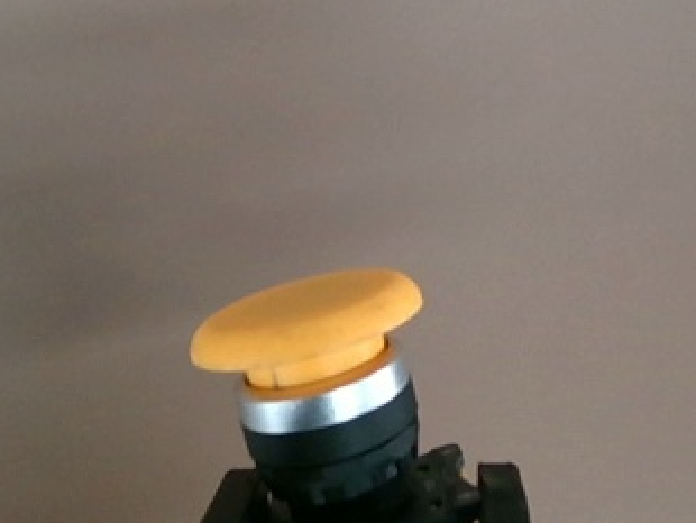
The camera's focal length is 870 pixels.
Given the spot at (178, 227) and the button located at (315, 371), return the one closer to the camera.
The button located at (315, 371).

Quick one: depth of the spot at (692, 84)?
Roughly 17 inches.

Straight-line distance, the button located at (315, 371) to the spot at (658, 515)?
Roughly 18 inches.

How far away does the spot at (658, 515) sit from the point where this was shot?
Roughly 21 inches.

